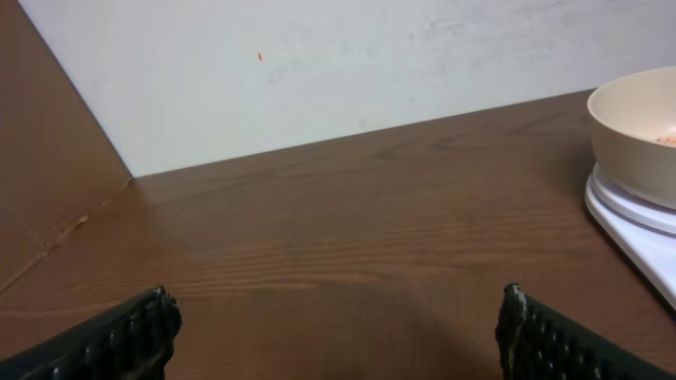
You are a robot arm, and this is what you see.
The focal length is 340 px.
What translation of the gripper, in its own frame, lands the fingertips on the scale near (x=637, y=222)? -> 235 millimeters right, 69 millimeters down, 160 millimeters forward
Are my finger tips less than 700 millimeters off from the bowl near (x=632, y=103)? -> yes
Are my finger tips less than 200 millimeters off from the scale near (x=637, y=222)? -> no
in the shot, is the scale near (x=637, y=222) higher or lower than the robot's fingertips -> higher
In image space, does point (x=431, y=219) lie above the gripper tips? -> yes
